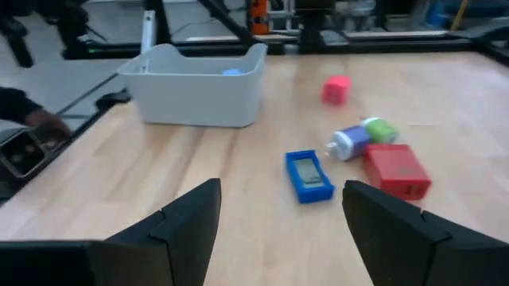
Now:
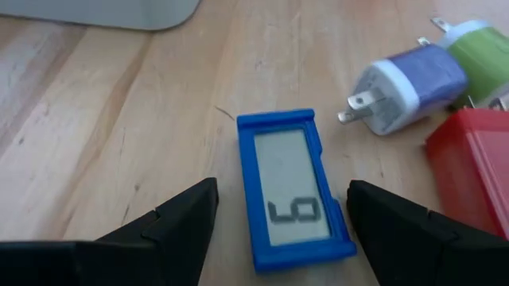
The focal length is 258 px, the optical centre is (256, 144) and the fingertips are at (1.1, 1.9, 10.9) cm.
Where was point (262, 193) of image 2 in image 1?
[299, 176]
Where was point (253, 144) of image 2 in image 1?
[294, 162]
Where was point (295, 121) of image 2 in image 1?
[308, 154]
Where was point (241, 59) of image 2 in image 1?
[282, 137]
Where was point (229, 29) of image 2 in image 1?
[274, 126]
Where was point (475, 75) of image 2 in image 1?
[374, 136]
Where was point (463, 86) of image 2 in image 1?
[370, 139]
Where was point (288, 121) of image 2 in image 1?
[305, 154]
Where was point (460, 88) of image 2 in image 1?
[369, 140]
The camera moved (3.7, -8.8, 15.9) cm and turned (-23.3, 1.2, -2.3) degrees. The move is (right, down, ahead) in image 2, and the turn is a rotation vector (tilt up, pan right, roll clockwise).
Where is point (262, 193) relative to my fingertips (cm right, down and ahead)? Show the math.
In image 1: (299, 176)
Lens distortion: small
Without the rotation = (299, 176) rotated by (23.3, -1.2, 2.3) degrees = (296, 71)
Disparity in y = 71 - 193 = -122 px
Pixels from centre = 71 - 144 = -73 px
Depth = (focal length × move down - pixels from centre × move ahead) / disparity = (258 × (-8.8) - (-73) × 15.9) / (-122) = (-2270.4 - (-1160.7)) / (-122) = -1109.7 / (-122) = 9.1 cm
Right of the camera = (x - centre x) × depth / focal length = (262 - 256) × 9.1 / 258 = 0.2 cm
Down from the camera = (y - centre y) × depth / focal length = (193 - 144) × 9.1 / 258 = 1.7 cm
Offset = (right, down, depth) - fingertips = (0.2, 1.7, 9.1) - (1.1, 1.9, 10.9) = (-0.9, -0.2, -1.8) cm
Would closing now pinch that exact spot? yes
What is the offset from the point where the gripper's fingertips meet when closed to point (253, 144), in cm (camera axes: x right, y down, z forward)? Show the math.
In image 1: (294, 162)
Lens distortion: small
Without the rotation = (294, 162) rotated by (23.3, -1.2, 2.3) degrees = (292, 55)
Disparity in y = 55 - 144 = -89 px
Pixels from centre = 55 - 144 = -89 px
Depth = (focal length × move down - pixels from centre × move ahead) / disparity = (258 × (-8.8) - (-89) × 15.9) / (-89) = (-2270.4 - (-1415.1)) / (-89) = -855.3 / (-89) = 9.6 cm
Right of the camera = (x - centre x) × depth / focal length = (253 - 256) × 9.6 / 258 = -0.1 cm
Down from the camera = (y - centre y) × depth / focal length = (144 - 144) × 9.6 / 258 = 0.0 cm
Offset = (right, down, depth) - fingertips = (-0.1, 0.0, 9.6) - (1.1, 1.9, 10.9) = (-1.2, -1.9, -1.3) cm
Would closing now pinch that exact spot? no
